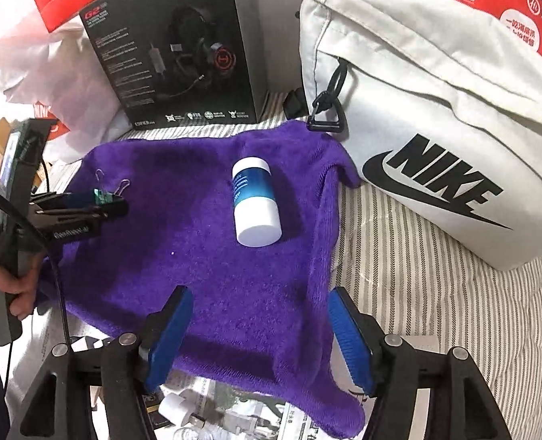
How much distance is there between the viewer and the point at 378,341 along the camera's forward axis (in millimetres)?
74

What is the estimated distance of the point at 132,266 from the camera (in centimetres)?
21.2

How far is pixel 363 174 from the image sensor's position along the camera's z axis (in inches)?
8.62

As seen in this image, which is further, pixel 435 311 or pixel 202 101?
pixel 202 101

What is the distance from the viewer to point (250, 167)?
215 millimetres

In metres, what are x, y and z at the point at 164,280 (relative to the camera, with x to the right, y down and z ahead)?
(-0.095, 0.054, 0.202)

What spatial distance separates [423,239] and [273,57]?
31.3 cm

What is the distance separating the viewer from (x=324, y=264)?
16.5 centimetres

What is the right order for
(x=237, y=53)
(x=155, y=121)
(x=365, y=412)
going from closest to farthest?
(x=365, y=412), (x=237, y=53), (x=155, y=121)

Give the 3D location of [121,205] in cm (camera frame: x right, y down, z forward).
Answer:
(-16.6, -1.8, 23.9)

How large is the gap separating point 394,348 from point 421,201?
16.2 centimetres

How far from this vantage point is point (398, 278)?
18.7 centimetres

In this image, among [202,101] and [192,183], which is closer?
[192,183]

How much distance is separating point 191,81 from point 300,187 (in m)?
0.19

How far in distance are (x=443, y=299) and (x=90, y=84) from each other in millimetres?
497

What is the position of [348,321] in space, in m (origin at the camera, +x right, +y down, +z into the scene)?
(0.031, 0.040, 0.089)

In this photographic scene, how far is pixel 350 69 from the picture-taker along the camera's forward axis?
0.16 meters

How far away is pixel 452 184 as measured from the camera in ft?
0.50

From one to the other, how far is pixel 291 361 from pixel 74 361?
121mm

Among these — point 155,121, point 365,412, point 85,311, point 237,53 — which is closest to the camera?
point 365,412

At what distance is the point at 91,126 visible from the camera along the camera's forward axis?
0.29m

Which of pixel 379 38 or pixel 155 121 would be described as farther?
pixel 155 121
